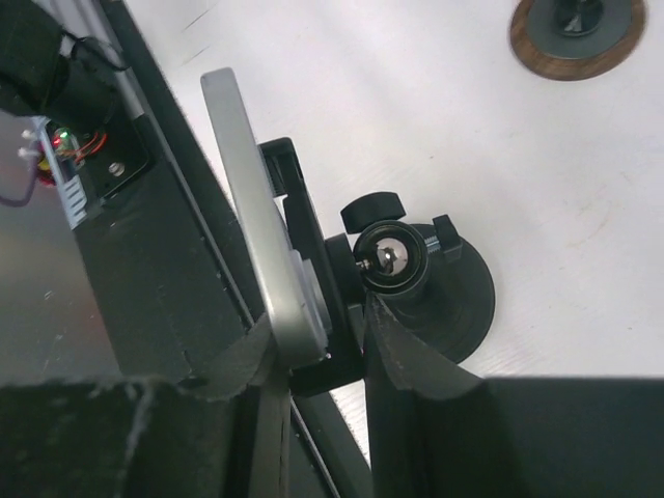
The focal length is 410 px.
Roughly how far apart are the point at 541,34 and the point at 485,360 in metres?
0.25

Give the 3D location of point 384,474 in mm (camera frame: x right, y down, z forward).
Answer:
(10, 45, 82)

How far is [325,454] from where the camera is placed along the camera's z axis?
30.7cm

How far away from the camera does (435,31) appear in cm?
34.8

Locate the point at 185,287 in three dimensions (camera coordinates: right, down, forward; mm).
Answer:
(-133, 30, 364)

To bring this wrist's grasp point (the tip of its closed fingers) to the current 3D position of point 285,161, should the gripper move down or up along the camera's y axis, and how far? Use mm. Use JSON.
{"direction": "up", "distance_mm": 50}

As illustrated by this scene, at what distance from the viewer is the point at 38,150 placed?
1.520 ft

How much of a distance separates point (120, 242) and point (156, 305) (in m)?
0.08

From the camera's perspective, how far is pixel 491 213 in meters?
0.30

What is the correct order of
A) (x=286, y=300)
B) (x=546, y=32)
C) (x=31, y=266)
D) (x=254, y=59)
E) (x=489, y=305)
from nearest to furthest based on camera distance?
(x=286, y=300), (x=489, y=305), (x=546, y=32), (x=254, y=59), (x=31, y=266)

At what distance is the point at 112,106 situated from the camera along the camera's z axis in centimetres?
42.2

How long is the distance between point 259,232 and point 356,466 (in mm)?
260

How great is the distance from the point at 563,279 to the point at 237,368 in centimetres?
27.0

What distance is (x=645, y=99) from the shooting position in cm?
29.0

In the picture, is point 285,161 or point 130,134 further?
point 130,134

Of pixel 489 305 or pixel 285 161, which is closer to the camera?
pixel 285 161

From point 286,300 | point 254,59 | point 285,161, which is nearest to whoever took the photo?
point 286,300

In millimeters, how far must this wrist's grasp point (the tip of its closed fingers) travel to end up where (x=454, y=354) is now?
172

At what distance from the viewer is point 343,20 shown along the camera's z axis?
1.237ft

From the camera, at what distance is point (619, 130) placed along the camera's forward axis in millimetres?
290

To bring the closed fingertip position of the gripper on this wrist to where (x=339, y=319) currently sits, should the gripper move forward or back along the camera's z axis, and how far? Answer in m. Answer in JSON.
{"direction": "back", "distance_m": 0.018}

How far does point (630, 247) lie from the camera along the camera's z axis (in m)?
0.27

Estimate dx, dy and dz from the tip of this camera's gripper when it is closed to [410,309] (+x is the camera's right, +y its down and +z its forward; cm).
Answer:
(5.8, 2.3, 14.9)

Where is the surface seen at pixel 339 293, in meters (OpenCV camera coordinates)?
(0.002, 0.013, 0.136)

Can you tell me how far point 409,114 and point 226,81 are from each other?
0.26 m

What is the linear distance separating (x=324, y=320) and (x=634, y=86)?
0.31 meters

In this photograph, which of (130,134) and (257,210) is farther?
(130,134)
